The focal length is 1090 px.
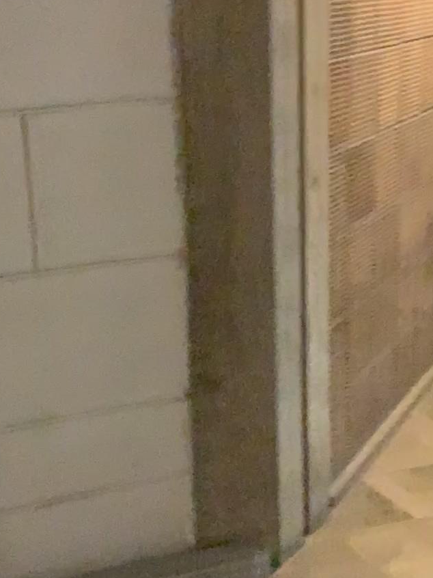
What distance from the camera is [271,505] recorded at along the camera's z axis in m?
2.95

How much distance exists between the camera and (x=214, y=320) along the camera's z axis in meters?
2.84

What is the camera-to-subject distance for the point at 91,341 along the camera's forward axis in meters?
2.77

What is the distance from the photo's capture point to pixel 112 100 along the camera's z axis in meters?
2.65

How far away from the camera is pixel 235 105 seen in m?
2.67

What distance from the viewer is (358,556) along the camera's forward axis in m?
3.00

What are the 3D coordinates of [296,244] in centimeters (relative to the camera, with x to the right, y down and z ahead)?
(21, -12, 285)

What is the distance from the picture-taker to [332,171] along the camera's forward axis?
306 centimetres

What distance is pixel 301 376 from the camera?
2.96 meters

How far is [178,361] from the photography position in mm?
2888
